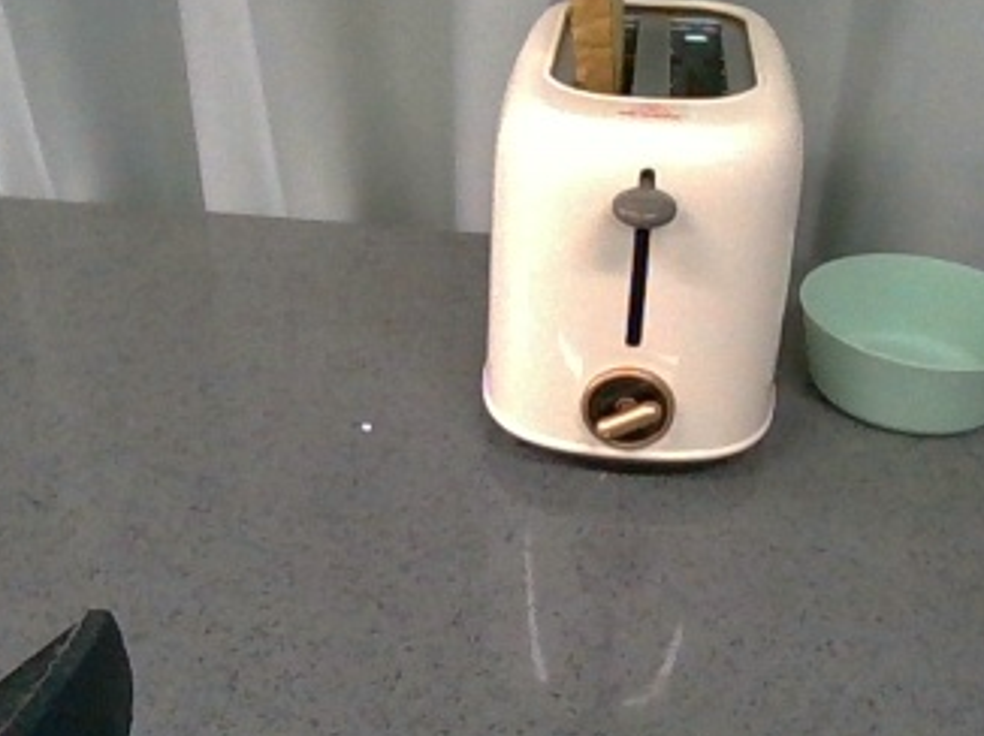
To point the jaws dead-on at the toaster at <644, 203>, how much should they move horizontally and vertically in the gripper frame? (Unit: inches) right by 1.9 in, down by 3.5 in
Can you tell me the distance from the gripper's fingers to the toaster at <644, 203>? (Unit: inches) 14.4 in
